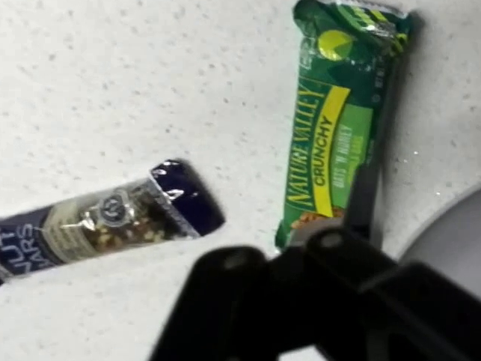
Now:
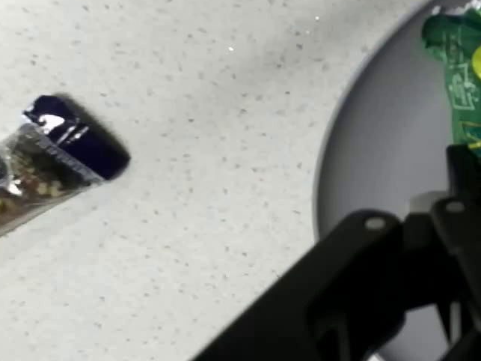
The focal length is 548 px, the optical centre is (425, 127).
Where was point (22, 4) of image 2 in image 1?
[174, 87]
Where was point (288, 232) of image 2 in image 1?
hidden
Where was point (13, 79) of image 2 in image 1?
[146, 139]
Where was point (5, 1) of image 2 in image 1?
[161, 81]
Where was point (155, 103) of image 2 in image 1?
[260, 185]
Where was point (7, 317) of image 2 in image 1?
[75, 322]
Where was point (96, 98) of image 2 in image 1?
[211, 169]
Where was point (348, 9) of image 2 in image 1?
[445, 152]
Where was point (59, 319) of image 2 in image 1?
[120, 333]
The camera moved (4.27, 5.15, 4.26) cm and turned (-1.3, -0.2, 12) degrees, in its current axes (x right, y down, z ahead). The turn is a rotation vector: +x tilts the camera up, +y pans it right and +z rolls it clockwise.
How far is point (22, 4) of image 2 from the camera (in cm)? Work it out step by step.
Same point in image 1: (174, 87)
Lens distortion: small
With the camera's turn undone = (174, 87) rotated by (1.3, 0.2, -12) degrees = (172, 128)
Parallax in x = 172 − 22 = 150 px
Pixels from centre = 172 − 425 = -253 px
Depth = (focal length × move right − pixels from centre × move ahead) ÷ parallax = (548 × 4.27 − (-253) × 4.26) ÷ 150 = (2339.96 − (-1077.78)) ÷ 150 = 3417.74 ÷ 150 = 22.8 cm
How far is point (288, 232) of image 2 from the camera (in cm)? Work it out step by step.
Same point in image 1: hidden, so can't triangulate
Depth by eye ≈ 26.9 cm
